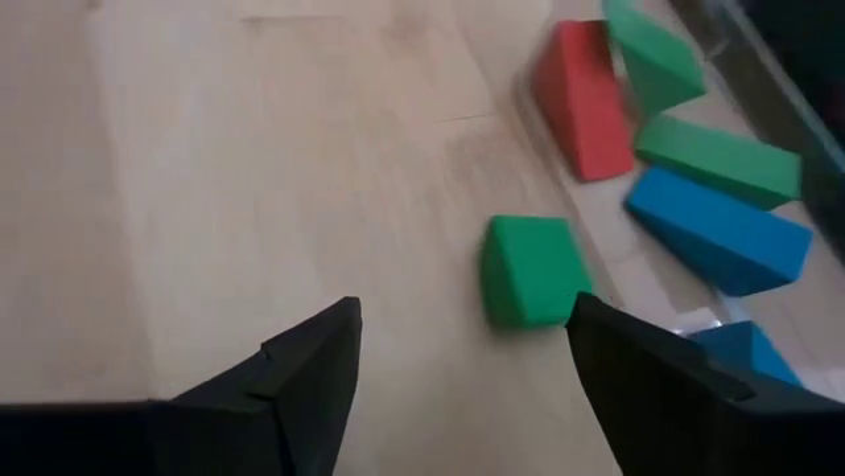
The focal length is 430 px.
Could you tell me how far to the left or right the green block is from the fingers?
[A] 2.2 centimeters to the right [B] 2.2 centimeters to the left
A
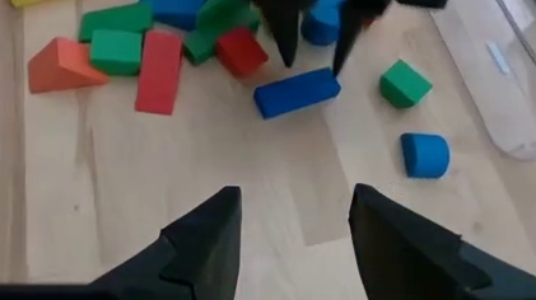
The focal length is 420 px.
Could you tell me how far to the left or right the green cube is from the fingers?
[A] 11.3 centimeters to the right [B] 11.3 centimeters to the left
A
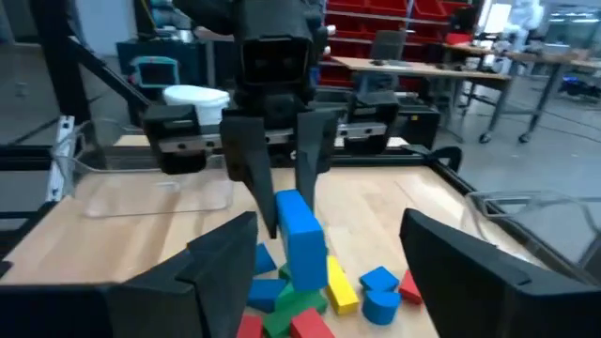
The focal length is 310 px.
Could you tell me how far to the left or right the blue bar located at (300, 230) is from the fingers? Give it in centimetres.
1.2 centimeters to the left
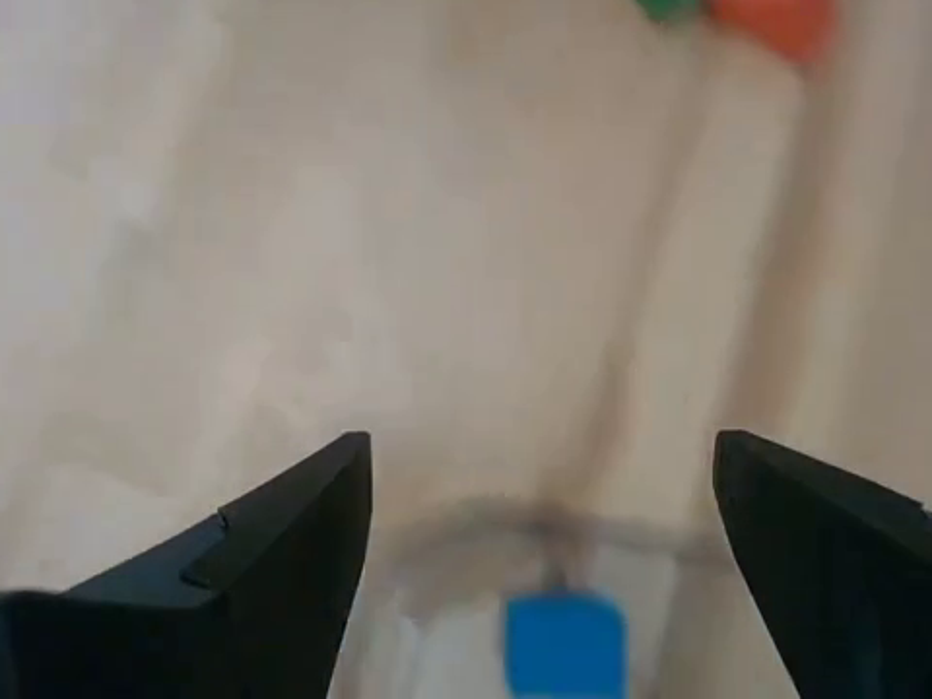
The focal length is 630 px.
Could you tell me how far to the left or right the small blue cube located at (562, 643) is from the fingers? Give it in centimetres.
1.7 centimeters to the right
